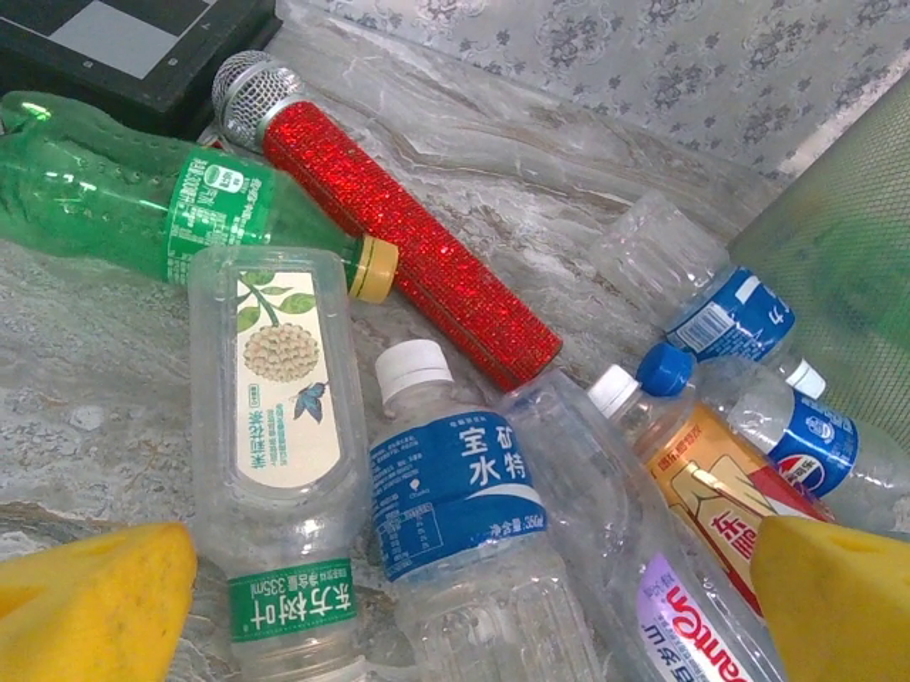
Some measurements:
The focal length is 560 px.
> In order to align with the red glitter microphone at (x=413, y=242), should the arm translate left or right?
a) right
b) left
b
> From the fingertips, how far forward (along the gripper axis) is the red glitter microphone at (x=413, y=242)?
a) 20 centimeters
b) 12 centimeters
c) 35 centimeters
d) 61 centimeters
a
